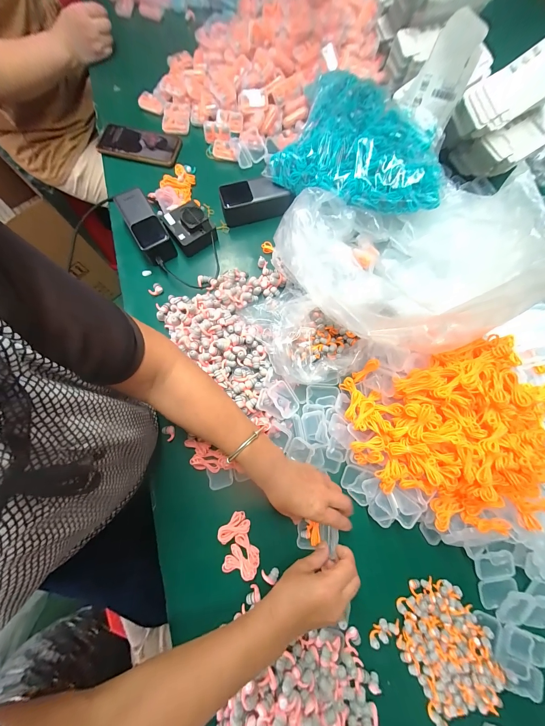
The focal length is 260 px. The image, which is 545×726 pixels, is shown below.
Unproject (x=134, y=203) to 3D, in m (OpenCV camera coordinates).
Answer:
(-0.241, -0.278, 0.457)

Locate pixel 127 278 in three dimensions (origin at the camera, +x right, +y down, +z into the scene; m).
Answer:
(-0.275, -0.159, 0.496)

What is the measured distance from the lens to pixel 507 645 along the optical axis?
37.4 centimetres

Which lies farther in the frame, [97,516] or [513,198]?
[513,198]

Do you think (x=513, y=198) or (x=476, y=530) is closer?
(x=476, y=530)

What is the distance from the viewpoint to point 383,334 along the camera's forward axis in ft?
1.08

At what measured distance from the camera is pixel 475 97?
0.45 metres

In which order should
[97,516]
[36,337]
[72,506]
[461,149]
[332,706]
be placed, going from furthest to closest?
[461,149]
[332,706]
[97,516]
[72,506]
[36,337]

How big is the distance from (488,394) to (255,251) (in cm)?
43.3

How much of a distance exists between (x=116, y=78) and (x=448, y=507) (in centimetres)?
106.5

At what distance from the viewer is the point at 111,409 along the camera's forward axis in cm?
26.6

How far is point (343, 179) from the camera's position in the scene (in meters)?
0.44

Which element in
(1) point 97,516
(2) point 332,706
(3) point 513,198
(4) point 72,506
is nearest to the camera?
(4) point 72,506

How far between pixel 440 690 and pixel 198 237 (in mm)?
769

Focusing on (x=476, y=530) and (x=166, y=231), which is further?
(x=166, y=231)

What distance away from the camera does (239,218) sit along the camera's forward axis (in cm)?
49.4

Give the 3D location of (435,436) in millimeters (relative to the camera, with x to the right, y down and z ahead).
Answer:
(212, 96, 341)

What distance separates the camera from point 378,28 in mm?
549

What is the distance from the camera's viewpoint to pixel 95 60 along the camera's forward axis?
1.981 ft

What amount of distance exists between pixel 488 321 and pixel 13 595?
52.8 cm

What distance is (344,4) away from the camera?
19.76 inches

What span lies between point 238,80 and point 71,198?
70.6cm

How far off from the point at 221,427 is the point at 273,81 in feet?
2.13
